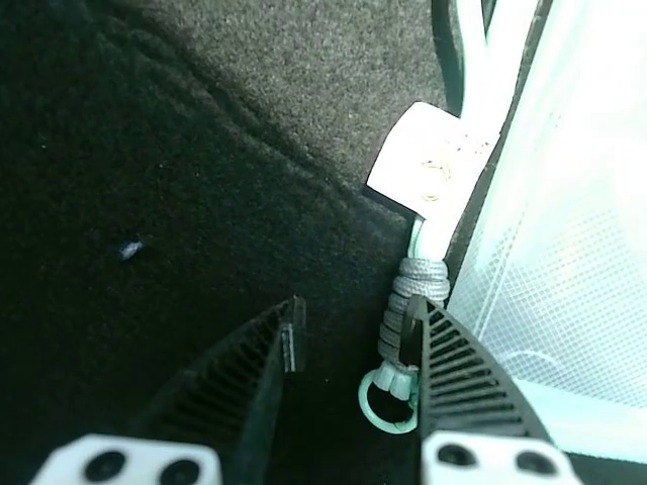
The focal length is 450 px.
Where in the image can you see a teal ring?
(389, 397)

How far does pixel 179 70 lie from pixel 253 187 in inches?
1.59

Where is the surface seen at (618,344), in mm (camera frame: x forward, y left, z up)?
(154, -96, -34)

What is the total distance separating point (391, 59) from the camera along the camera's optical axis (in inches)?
5.29

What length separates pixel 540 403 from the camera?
6.13 inches

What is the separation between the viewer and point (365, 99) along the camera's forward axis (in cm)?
13.7

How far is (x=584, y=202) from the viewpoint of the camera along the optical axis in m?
0.14

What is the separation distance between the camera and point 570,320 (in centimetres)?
15.3

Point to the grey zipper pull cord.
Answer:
[413,288]

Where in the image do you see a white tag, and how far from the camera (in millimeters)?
[434,167], 142 millimeters

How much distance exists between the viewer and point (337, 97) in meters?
0.14

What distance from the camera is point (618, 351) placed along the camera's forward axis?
0.509 ft

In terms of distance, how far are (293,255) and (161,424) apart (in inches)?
2.93

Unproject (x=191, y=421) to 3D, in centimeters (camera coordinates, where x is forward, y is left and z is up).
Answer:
(8.6, 2.7, -3.4)

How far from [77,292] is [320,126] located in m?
0.10

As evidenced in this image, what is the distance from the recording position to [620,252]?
5.79 inches

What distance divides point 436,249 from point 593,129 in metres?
0.06
